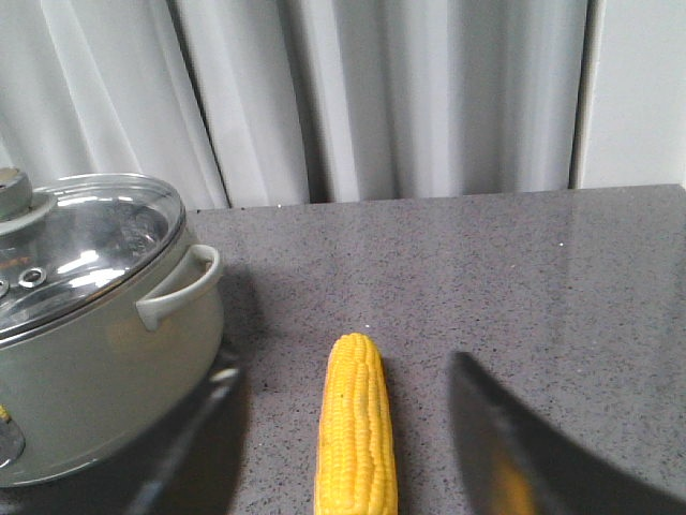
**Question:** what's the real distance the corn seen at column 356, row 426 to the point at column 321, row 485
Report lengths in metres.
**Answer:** Approximately 0.041 m

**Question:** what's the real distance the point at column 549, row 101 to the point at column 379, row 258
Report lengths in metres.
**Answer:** Approximately 0.266 m

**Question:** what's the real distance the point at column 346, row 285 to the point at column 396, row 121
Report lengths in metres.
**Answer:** Approximately 0.243 m

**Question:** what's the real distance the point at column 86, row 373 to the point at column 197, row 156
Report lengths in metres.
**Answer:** Approximately 0.411 m

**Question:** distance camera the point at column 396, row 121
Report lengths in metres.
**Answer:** Approximately 0.665 m

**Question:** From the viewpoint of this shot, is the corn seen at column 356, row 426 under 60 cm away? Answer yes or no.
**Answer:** Yes

